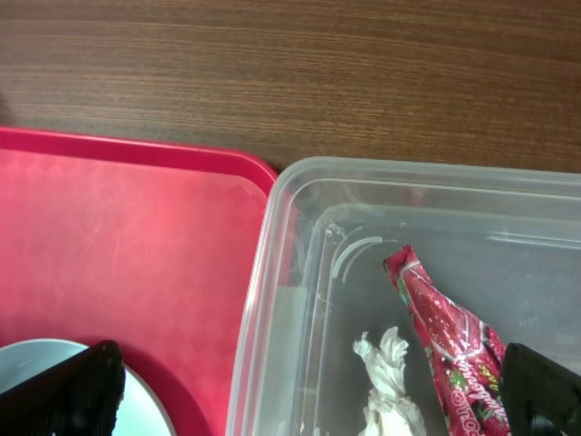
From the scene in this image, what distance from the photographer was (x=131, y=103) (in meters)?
0.30

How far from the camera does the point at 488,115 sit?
24.6cm

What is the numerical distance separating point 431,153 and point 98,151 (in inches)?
9.02

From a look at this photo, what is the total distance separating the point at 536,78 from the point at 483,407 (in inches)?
8.00

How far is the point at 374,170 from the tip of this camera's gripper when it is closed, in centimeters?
8.1

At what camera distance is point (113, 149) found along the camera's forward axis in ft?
0.92

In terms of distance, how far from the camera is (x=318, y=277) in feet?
0.79

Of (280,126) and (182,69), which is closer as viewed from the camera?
(280,126)

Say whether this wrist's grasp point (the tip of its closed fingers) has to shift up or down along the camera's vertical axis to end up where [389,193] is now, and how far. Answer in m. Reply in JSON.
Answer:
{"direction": "up", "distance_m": 0.045}

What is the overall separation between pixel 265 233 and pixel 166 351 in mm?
150

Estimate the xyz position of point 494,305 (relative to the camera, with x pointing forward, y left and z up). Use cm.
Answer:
(22.3, -12.0, -5.2)

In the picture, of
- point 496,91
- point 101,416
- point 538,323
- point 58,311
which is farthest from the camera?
point 58,311

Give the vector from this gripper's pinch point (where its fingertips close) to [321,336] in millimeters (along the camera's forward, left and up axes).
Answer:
(145, -14, -38)

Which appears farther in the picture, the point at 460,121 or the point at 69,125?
the point at 69,125

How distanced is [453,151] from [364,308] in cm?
11.4

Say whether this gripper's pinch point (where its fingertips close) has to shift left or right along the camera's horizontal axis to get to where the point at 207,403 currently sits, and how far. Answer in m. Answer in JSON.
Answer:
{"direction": "left", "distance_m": 0.057}

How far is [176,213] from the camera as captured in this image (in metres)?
0.27

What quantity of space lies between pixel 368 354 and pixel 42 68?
32.2 cm

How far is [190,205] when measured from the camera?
0.889ft

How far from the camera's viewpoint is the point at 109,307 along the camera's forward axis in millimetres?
272

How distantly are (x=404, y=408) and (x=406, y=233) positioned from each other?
98 millimetres

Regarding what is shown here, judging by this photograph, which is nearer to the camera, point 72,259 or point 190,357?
point 190,357

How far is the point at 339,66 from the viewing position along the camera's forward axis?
10.63 inches

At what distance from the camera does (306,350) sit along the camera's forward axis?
0.24m

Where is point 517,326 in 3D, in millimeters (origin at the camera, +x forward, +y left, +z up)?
(219, -132, -63)

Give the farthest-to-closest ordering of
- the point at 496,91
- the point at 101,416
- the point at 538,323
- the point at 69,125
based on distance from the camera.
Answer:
the point at 69,125, the point at 496,91, the point at 538,323, the point at 101,416

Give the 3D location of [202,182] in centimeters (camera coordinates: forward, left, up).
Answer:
(27.1, 5.9, 2.4)
